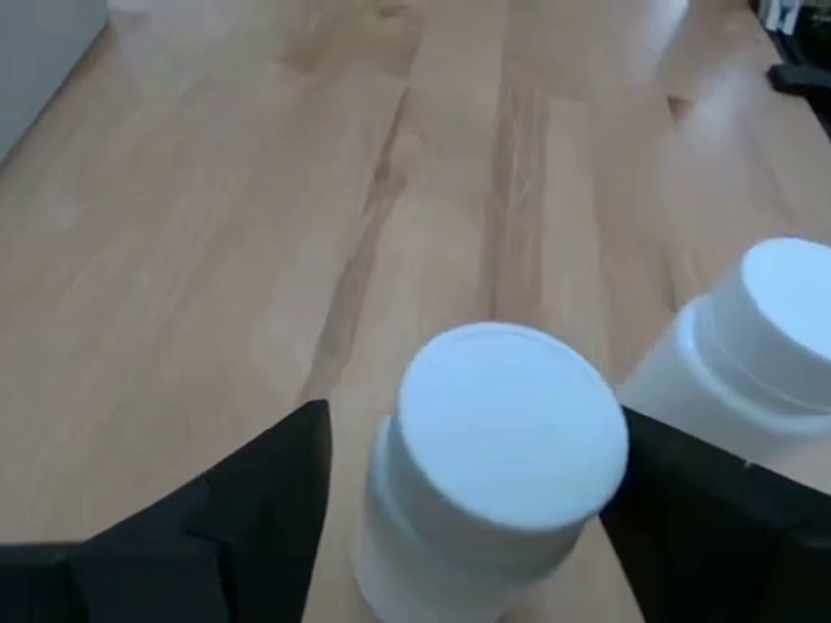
Aligning with the bottle near (781, 348). Lateral correction? Vertical correction?
A. 2.4 inches left / 0.6 inches up
B. 2.4 inches right / 0.6 inches up
B.
